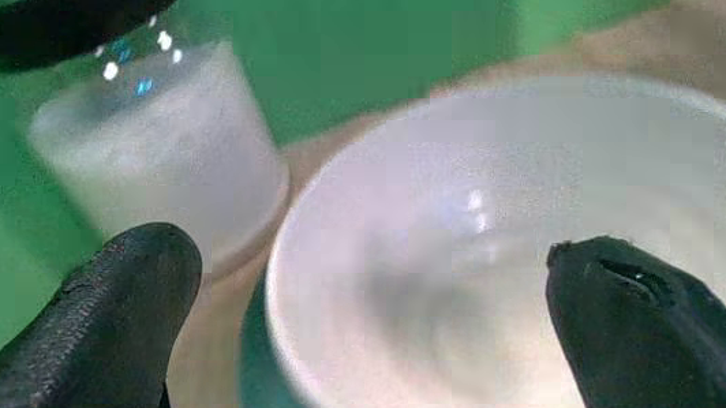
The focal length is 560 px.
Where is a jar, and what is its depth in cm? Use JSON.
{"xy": [152, 115], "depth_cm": 25.0}
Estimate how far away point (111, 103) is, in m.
0.242
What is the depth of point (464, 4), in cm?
33.9
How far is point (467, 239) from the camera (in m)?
0.226
